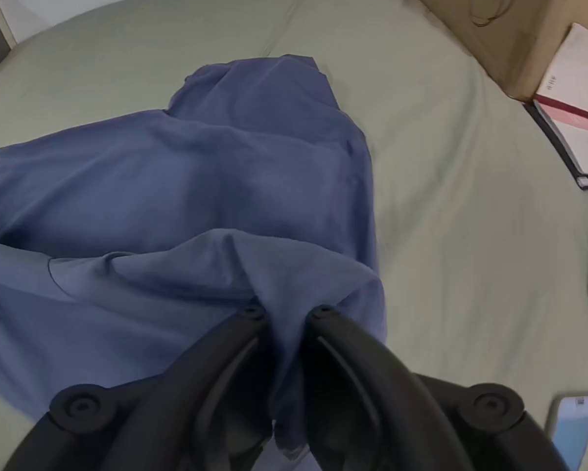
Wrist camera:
Along the viewing direction, how far away is the spot at pixel x=176, y=202?
A. 21.0 centimeters B. 40.2 centimeters
A.
Tell me the distance between the camera and the spot at pixel x=270, y=1.
A. 42.8 centimeters B. 93.1 centimeters
A.
is the spot at pixel x=195, y=25 behind the spot at pixel x=421, y=315 depth-wise
A. Yes B. No
A.
Depth estimate for the spot at pixel x=465, y=117, please.
A. 17.6 centimeters B. 11.4 centimeters C. 7.4 centimeters D. 27.0 centimeters
D.
Camera-to-spot at pixel x=50, y=241 range?
A. 29.7 centimeters B. 19.3 centimeters C. 12.6 centimeters D. 45.5 centimeters
B.
Find the depth of the spot at pixel x=226, y=198.
A. 20.5 centimeters B. 11.7 centimeters
A.
